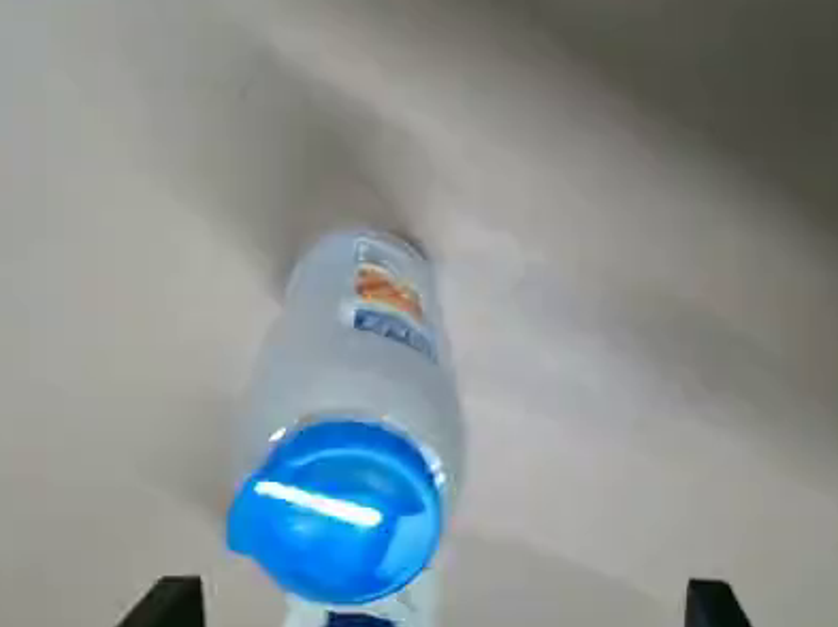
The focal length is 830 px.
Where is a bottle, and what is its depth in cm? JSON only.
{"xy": [346, 497], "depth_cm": 26.3}
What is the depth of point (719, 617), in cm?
12.4
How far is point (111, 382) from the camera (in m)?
0.496
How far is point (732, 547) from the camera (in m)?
0.593
